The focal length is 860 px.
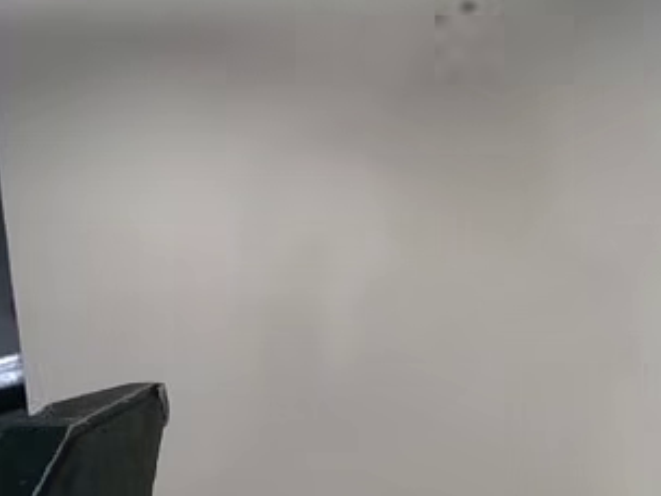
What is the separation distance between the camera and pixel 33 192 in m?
0.288

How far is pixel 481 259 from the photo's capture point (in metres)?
0.282

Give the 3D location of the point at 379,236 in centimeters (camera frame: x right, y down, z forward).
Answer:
(1.6, -0.4, 28.6)

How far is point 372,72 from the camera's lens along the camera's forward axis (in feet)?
1.105

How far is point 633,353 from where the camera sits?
0.862 feet

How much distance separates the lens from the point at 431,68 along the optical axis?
0.341 metres

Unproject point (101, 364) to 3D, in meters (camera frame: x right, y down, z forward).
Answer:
(-0.066, 0.034, 0.249)

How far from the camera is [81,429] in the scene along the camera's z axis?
0.250 feet

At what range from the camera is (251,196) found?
0.293m

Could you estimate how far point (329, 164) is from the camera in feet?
0.999

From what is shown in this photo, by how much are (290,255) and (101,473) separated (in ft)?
0.658

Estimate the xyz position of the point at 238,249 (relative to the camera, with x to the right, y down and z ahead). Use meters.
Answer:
(-0.029, 0.001, 0.278)

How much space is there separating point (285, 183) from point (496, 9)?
5.35 inches

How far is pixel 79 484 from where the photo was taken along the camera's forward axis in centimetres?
7.3

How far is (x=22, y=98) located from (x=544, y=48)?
20.3 cm
